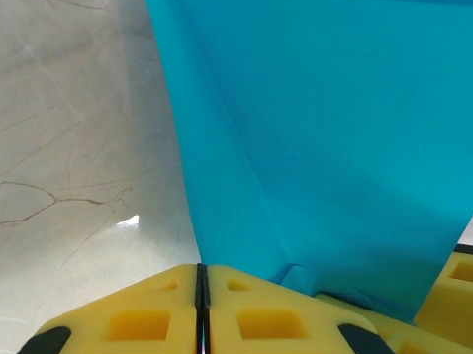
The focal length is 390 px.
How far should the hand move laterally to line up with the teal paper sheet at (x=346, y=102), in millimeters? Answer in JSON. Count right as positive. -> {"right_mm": 35}
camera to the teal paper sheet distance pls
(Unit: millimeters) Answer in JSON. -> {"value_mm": 93}
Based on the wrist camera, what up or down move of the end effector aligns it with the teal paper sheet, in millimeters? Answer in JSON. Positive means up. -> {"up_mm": 39}
